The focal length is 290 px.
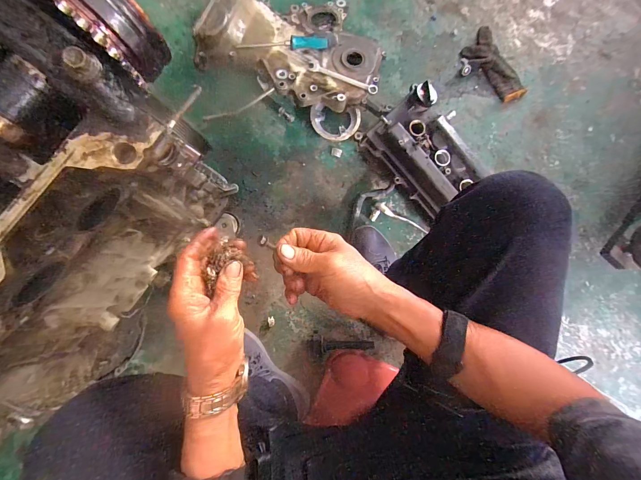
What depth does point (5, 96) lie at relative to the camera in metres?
0.167

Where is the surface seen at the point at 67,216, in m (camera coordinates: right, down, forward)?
(-0.192, -0.018, 0.222)

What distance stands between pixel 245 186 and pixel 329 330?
39.0 cm

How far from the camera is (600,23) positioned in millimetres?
702

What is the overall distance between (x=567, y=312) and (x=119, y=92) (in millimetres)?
967

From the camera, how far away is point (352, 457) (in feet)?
1.131

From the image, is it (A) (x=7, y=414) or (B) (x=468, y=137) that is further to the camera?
(B) (x=468, y=137)

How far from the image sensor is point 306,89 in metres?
0.648

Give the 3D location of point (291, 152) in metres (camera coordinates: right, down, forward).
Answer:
(-0.071, -0.211, 0.703)

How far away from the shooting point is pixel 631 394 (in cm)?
74.8

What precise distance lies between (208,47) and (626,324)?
1210mm

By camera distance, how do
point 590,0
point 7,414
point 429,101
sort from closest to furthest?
point 7,414 < point 429,101 < point 590,0

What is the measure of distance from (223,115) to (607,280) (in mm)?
1017

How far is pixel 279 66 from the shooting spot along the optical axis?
65.5 centimetres

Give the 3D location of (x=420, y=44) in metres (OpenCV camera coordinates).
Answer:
(0.245, -0.483, 0.719)

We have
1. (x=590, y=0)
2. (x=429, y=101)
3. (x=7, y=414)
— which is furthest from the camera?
(x=590, y=0)

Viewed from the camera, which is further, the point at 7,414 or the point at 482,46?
the point at 482,46

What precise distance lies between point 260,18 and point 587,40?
2.606ft

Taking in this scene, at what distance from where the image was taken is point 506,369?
27.6 cm

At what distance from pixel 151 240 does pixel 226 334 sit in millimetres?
280

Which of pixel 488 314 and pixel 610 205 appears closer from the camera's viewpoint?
pixel 488 314

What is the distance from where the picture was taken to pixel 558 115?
700 mm

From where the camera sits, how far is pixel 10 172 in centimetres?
16.9
